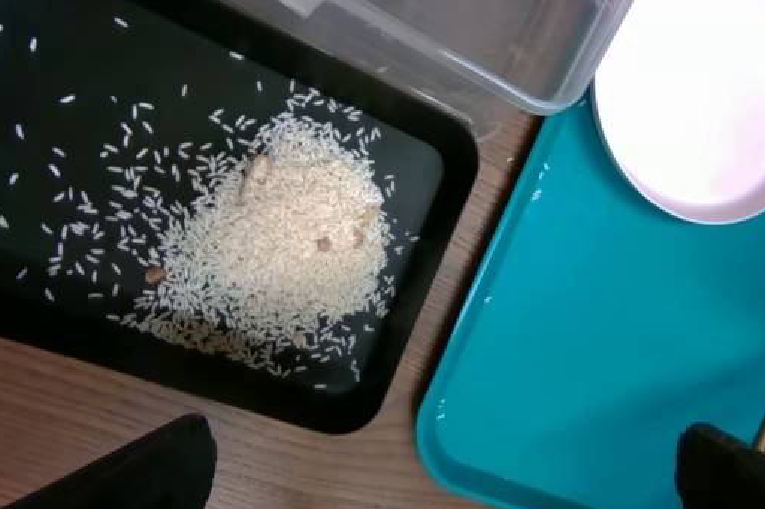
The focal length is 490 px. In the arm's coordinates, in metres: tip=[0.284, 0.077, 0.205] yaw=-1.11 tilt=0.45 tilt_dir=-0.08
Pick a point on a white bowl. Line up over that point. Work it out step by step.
White bowl: at (713, 79)
Spot straight below the gripper: (363, 300)
Gap right in the image ~ 0.246 m
Gap up in the image ~ 0.154 m
Image right, in the arm's axes = (cos(yaw), sin(yaw)) = (cos(-1.11), sin(-1.11)) = (0.445, -0.896)
Image up, in the arm's axes = (-sin(yaw), cos(yaw)) = (0.896, 0.445)
Move = gap right * image right + gap up * image up = 0.246 * (0.445, -0.896) + 0.154 * (0.896, 0.445) = (0.247, -0.152) m
Target = tip + move = (0.284, 0.077) + (0.247, -0.152) = (0.531, -0.075) m
Length of the move = sqrt(0.247**2 + (-0.152)**2) = 0.290 m
Lined up to begin with (within 0.02 m)? 0.290 >= 0.02, so no
